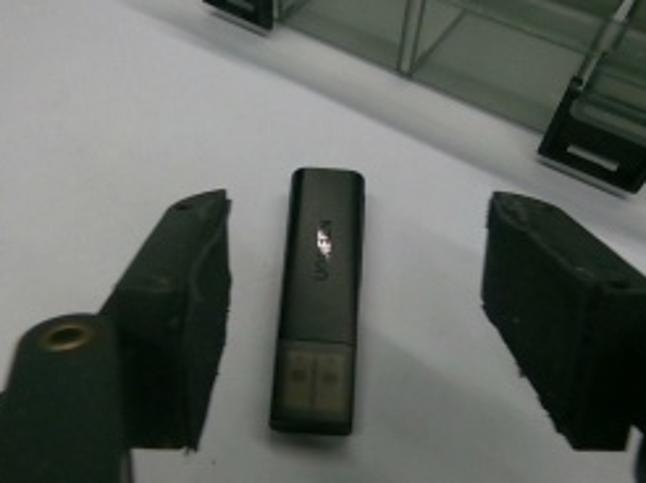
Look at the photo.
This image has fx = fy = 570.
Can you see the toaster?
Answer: nope
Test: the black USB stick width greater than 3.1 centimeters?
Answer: nope
